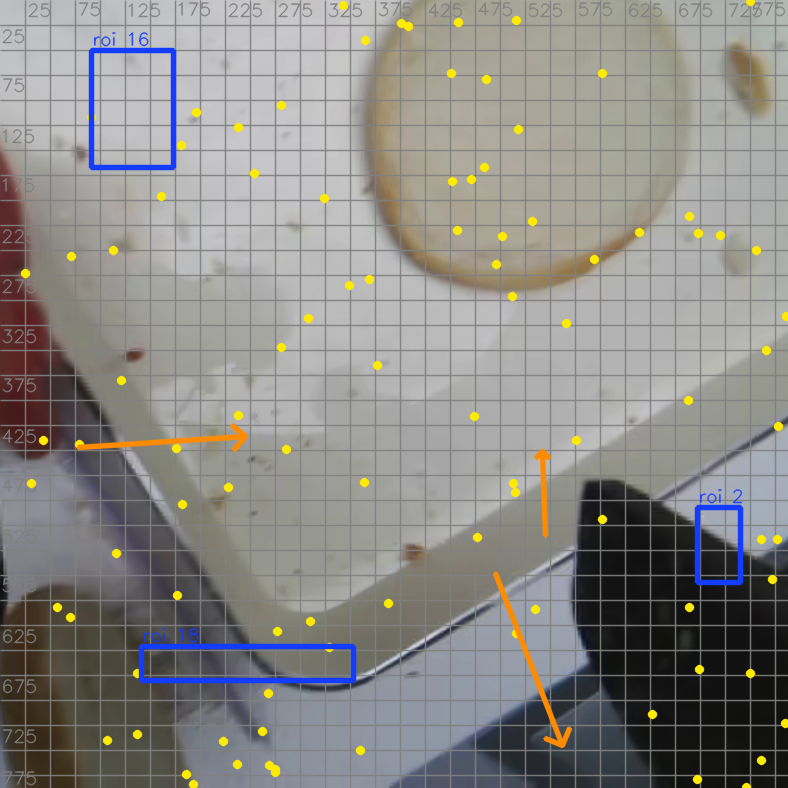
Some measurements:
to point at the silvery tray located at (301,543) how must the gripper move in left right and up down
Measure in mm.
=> right by 4, down by 70
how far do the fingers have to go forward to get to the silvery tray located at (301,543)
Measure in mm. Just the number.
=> 101
